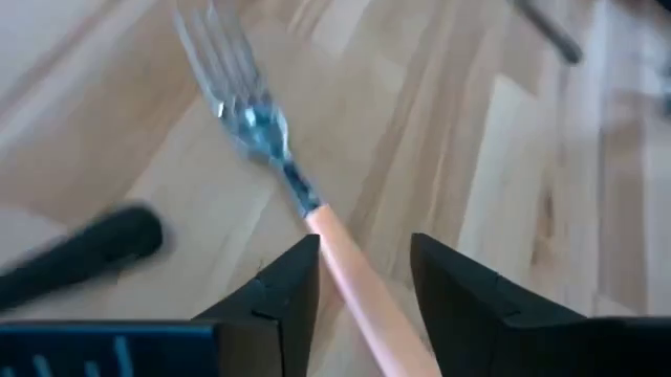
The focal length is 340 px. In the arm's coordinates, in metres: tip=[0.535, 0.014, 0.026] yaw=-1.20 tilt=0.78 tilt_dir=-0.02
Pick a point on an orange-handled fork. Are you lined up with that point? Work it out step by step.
Orange-handled fork: at (346, 261)
Going straight down, the gripper lands at: (344, 261)
Gap right in the image ≈ 0.001 m
Gap up in the image ≈ 0.000 m
Image right, in the arm's axes = (cos(yaw), sin(yaw)) = (cos(-1.20), sin(-1.20)) = (0.362, -0.932)
Image up, in the arm's axes = (-sin(yaw), cos(yaw)) = (0.932, 0.362)
Move = gap right × image right + gap up × image up = 0.001 × (0.362, -0.932) + 0.000 × (0.932, 0.362) = (0.000, -0.001) m
New position = tip + move = (0.535, 0.014) + (0.000, -0.001) = (0.535, 0.013) m
Length of the move = √(0.000² + (-0.001)²) = 0.001 m
Lined up (within 0.02 m)? 0.001 < 0.02, so yes
